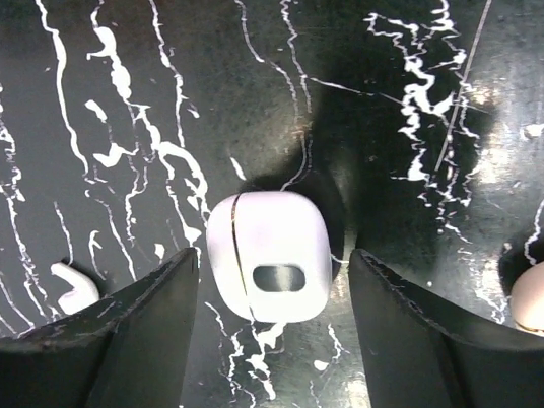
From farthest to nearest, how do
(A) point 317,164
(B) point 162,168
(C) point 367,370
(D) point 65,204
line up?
(D) point 65,204 → (B) point 162,168 → (A) point 317,164 → (C) point 367,370

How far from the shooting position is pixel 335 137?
143mm

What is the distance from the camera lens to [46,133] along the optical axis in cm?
18.6

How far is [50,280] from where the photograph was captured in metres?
0.220

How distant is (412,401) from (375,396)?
36mm

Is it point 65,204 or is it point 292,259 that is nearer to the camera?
point 292,259

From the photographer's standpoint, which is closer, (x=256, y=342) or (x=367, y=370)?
(x=367, y=370)

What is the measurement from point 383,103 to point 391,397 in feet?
0.296

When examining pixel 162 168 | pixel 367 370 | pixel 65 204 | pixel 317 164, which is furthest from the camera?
pixel 65 204

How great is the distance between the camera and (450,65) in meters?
0.124

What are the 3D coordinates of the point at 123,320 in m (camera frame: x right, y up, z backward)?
(-0.031, -0.025, -0.084)

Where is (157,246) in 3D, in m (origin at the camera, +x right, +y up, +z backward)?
(-0.053, -0.020, -0.186)

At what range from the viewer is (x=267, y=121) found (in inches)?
5.87

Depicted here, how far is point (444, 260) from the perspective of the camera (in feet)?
0.473

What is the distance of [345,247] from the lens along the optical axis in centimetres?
15.5

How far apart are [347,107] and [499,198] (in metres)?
0.060

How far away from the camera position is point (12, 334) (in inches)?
9.79

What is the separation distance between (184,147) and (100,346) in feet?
0.347

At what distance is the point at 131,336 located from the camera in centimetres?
8.4

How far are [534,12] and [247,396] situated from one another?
7.73 inches

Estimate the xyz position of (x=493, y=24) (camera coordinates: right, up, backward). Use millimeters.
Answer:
(66, 53, -116)

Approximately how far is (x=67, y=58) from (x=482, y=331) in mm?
180

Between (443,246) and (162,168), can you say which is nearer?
(443,246)
